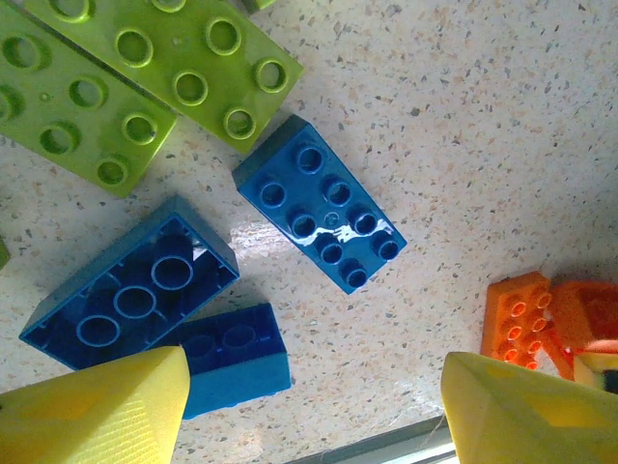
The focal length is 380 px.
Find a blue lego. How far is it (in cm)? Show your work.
Location: (110, 313)
Edges: (54, 358), (212, 231)
Size in the image = √((212 - 54)² + (358 - 231)²) = 203 px
Physical size ≈ 6.5 cm
Depth = focal length × physical size / size in the image = 380 × 6.5 / 203 = 12.2 cm
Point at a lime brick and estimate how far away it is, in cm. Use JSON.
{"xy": [68, 110], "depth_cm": 10.5}
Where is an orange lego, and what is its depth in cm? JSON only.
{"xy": [518, 300], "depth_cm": 19.4}
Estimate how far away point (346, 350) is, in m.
0.19
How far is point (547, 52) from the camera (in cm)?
15.1
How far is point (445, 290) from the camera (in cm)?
19.2
